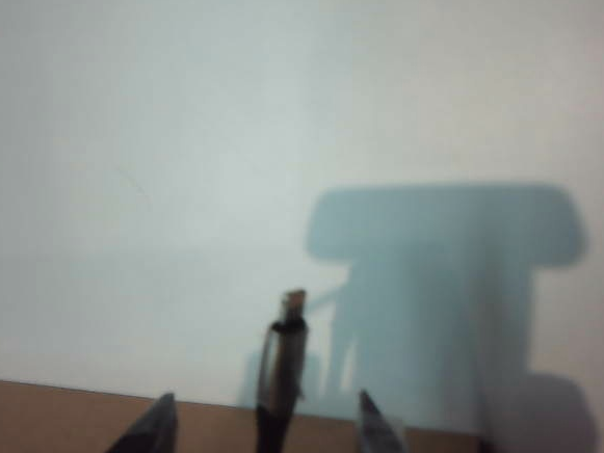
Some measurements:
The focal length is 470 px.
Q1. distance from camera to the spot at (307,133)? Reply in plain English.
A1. The spot at (307,133) lies at roughly 16.2 cm from the camera.

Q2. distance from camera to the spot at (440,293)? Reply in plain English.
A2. The spot at (440,293) lies at roughly 15.3 cm from the camera.

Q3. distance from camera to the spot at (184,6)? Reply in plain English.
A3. The spot at (184,6) lies at roughly 17.3 cm from the camera.

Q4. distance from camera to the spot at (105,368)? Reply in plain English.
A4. The spot at (105,368) lies at roughly 21.5 cm from the camera.

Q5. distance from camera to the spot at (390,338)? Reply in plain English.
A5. The spot at (390,338) lies at roughly 16.1 cm from the camera.

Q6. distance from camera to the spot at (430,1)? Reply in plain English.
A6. The spot at (430,1) lies at roughly 14.1 cm from the camera.

